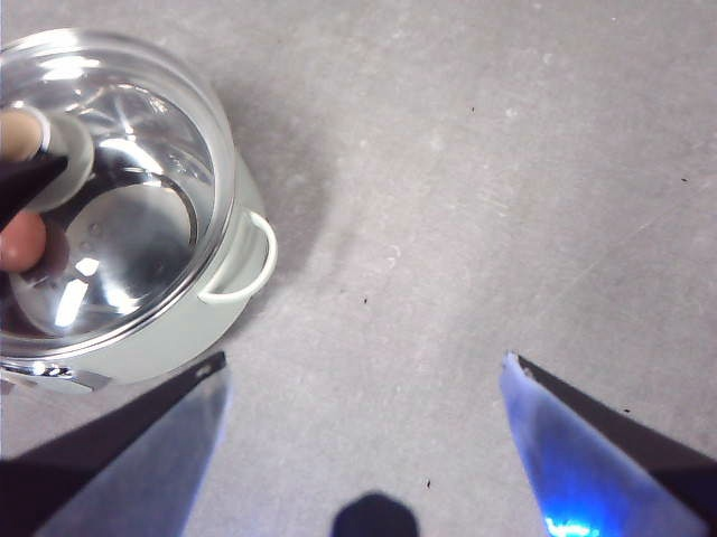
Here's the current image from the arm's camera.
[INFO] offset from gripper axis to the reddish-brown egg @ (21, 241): 27.0cm to the left, then 5.2cm down.
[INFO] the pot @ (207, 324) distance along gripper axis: 23.2cm.
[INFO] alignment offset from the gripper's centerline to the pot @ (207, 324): 12.2cm to the left, then 11.0cm down.
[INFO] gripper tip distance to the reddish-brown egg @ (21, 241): 38.0cm.
